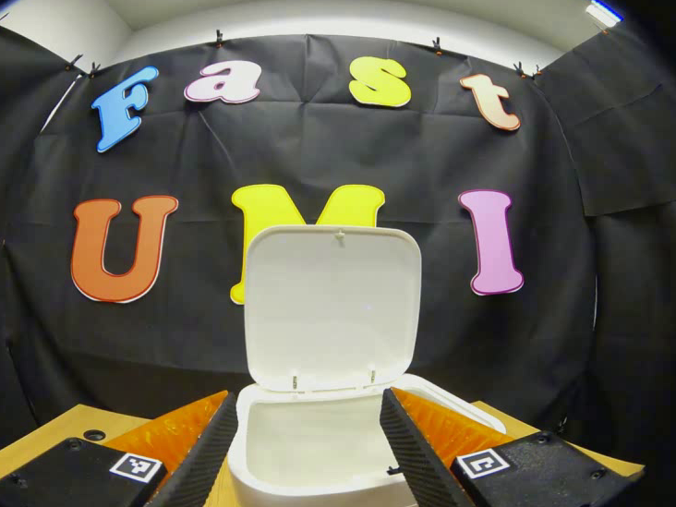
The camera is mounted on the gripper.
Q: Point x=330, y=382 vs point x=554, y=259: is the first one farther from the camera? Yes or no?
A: no
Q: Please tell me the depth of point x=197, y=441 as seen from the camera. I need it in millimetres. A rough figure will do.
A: approximately 81 millimeters
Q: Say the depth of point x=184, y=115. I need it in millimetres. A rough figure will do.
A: approximately 611 millimeters
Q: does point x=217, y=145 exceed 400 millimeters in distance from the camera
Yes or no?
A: yes
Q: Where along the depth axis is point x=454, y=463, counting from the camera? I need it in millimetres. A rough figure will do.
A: approximately 66 millimeters
